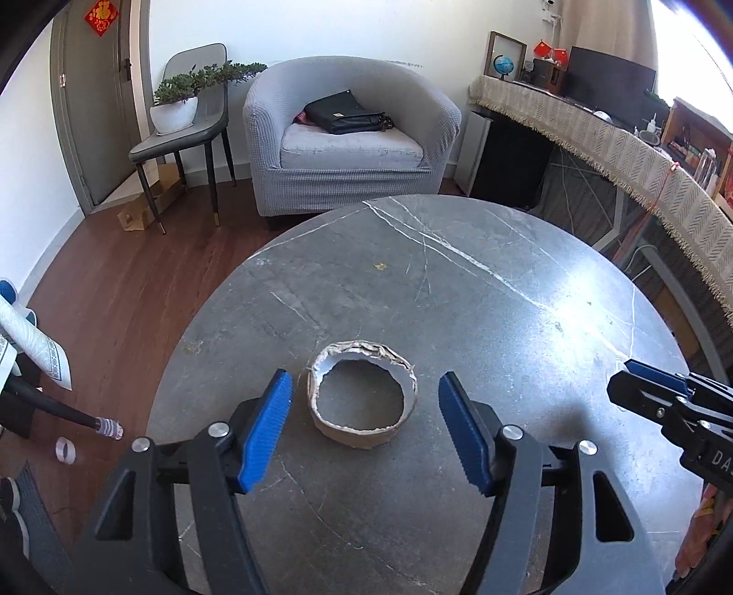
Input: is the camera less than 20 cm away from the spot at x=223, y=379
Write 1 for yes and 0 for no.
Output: 1
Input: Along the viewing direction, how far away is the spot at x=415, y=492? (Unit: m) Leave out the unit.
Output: 0.104
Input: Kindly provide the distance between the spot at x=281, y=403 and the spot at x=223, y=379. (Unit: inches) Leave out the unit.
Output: 2.1
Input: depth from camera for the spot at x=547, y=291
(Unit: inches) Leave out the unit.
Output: 7.8
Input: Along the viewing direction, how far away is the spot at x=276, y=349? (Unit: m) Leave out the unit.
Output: 0.147
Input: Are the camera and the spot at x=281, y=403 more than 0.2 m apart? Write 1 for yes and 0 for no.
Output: 0
